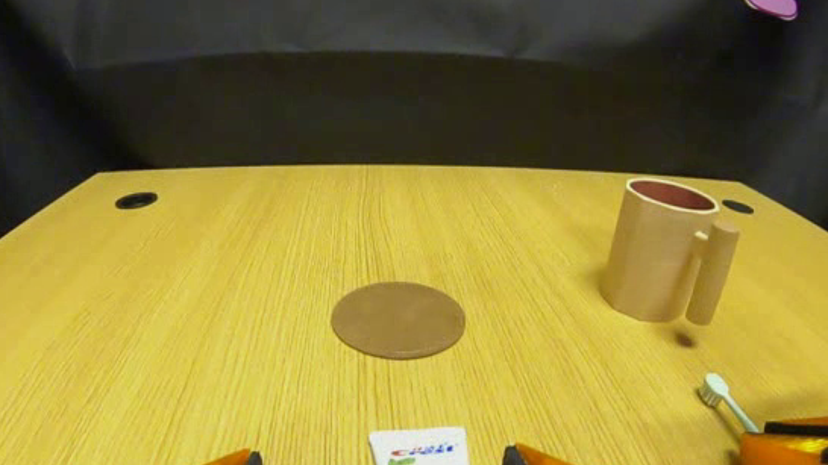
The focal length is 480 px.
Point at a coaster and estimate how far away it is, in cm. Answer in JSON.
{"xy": [398, 318], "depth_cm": 31.0}
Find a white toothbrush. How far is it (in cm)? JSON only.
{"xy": [715, 391], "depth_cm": 22.4}
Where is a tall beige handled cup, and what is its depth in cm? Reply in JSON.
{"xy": [674, 247], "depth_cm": 27.7}
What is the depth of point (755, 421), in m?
0.21
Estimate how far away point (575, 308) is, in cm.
32.9
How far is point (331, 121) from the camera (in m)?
0.62
